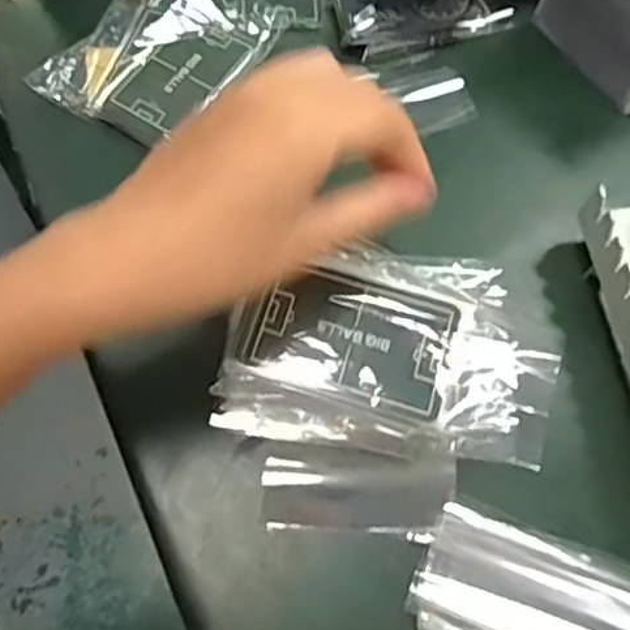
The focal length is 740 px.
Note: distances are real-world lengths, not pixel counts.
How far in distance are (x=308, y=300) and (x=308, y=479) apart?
0.086 m

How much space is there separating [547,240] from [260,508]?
208 millimetres

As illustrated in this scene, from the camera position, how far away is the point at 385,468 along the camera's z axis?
1.176 feet

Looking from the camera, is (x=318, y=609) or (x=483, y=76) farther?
(x=483, y=76)

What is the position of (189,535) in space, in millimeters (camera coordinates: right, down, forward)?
(-58, 98, 346)

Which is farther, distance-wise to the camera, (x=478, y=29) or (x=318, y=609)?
(x=478, y=29)

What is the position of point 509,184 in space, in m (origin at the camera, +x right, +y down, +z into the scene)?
(0.110, -0.076, 0.422)

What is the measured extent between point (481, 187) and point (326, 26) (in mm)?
143

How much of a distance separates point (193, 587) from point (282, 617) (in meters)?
0.041

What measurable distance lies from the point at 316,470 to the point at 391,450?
0.121ft

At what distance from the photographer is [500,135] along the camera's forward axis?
1.421 feet

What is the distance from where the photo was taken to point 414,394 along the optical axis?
322mm

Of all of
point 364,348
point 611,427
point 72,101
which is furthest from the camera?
point 72,101

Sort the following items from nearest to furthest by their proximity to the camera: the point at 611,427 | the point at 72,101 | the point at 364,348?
the point at 364,348, the point at 611,427, the point at 72,101

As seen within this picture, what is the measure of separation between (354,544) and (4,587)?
844 mm

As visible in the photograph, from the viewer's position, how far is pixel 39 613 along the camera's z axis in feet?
3.322

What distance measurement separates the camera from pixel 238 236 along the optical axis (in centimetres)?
24.5

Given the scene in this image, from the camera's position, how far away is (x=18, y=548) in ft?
3.418

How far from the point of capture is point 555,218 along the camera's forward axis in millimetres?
414

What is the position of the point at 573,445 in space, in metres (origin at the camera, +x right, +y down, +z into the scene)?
(0.124, 0.061, 0.374)

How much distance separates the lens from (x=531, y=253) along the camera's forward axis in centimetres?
40.3

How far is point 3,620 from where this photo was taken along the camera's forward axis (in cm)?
100.6

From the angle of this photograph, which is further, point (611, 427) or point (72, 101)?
point (72, 101)
